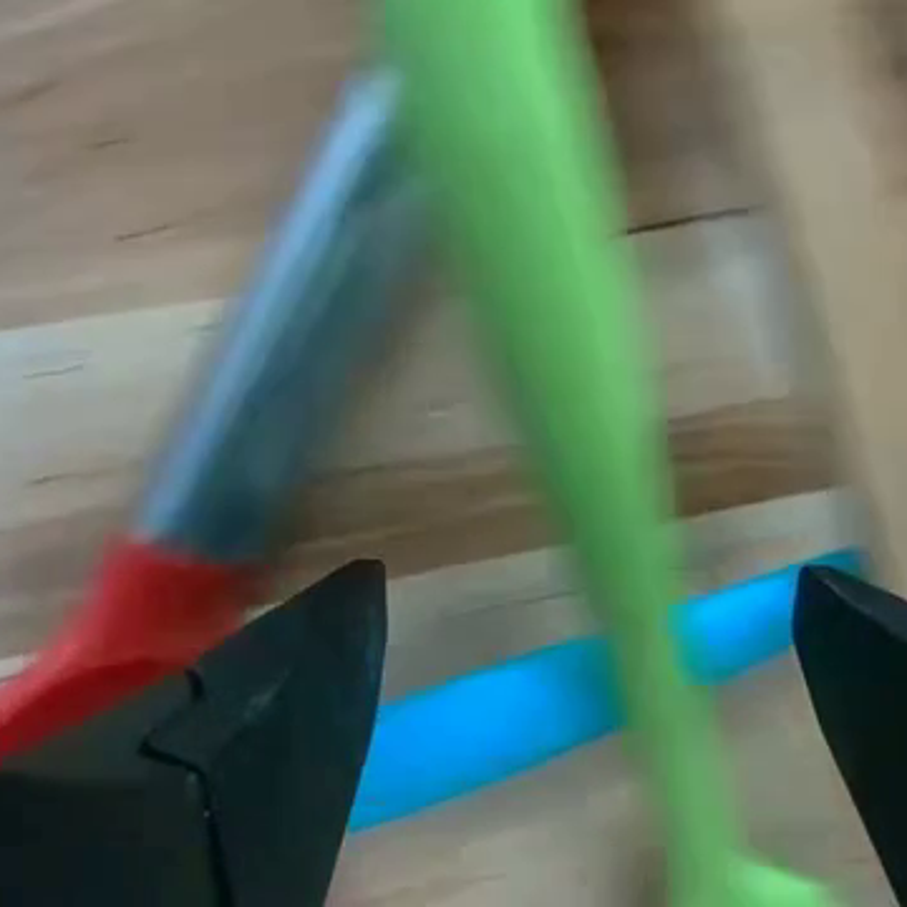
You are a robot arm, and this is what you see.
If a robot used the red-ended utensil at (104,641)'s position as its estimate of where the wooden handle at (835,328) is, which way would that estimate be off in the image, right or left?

left

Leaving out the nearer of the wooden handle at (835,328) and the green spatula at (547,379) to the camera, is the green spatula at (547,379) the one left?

no

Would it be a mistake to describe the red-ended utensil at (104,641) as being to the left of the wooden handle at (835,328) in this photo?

no

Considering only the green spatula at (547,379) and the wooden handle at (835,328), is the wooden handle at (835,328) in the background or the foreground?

the background

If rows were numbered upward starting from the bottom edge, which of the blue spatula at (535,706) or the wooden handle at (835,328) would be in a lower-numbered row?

the blue spatula

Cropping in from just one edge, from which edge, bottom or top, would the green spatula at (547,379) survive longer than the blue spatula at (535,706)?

bottom

